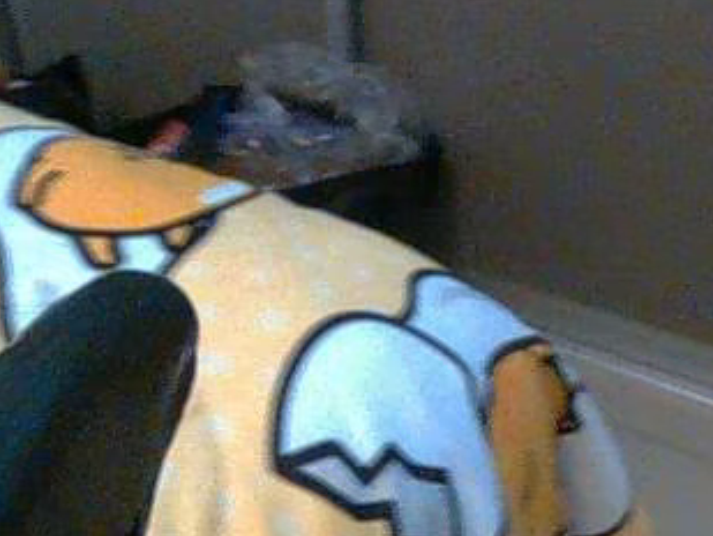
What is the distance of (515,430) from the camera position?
1.204 feet

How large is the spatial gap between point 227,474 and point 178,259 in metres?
0.101

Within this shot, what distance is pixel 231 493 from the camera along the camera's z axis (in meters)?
0.289

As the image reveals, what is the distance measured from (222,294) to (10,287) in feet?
0.256

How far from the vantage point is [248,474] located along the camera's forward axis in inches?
11.59

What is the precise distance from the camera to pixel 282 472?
299 millimetres

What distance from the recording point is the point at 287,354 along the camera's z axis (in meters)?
0.329

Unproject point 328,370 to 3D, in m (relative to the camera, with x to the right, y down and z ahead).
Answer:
(-0.009, 0.036, 0.327)

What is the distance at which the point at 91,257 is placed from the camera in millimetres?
366

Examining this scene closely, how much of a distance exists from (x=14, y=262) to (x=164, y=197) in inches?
2.53

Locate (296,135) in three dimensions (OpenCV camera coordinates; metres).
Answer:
(-0.068, -0.154, 1.100)

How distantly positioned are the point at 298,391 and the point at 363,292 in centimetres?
5.5

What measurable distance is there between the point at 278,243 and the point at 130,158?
0.094m

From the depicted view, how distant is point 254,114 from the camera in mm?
1127

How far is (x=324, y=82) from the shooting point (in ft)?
3.718

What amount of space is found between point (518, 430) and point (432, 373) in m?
0.051

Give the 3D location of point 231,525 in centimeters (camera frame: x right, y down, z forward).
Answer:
(-3.6, 7.6, 28.3)

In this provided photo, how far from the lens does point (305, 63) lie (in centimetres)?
116.2
